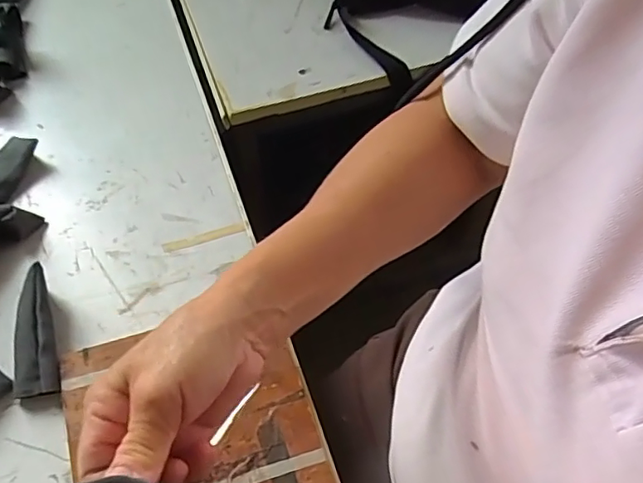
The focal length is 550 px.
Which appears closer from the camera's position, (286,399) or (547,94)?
(547,94)

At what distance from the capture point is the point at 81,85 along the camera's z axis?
1.954 ft

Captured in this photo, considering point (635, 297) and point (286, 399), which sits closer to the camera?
point (635, 297)

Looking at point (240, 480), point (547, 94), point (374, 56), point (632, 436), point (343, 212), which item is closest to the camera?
point (632, 436)

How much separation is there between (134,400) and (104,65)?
484 millimetres

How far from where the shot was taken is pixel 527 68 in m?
0.273

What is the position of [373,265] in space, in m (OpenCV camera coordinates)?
(0.032, 0.016, 0.344)

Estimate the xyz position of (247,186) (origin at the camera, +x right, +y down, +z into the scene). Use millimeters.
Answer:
(-89, -65, 654)

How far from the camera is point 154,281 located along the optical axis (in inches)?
18.58

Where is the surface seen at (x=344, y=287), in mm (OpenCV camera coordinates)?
(13, 28, 327)

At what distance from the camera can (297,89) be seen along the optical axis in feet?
1.950

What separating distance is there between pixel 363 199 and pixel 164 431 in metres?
0.168

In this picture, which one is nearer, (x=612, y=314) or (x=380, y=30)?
(x=612, y=314)

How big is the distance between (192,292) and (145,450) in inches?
9.50

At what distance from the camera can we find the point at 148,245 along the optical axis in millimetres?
490

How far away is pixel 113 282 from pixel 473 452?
322 mm

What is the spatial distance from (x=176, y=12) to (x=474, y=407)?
1.882 ft

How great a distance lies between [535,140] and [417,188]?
9.5 cm

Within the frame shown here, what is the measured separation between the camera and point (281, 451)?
1.286 ft

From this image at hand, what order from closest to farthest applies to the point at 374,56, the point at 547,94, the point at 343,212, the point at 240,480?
1. the point at 547,94
2. the point at 343,212
3. the point at 240,480
4. the point at 374,56

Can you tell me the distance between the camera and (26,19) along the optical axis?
637 millimetres

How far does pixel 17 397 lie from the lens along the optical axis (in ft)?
1.342

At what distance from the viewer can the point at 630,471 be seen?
20.4 cm
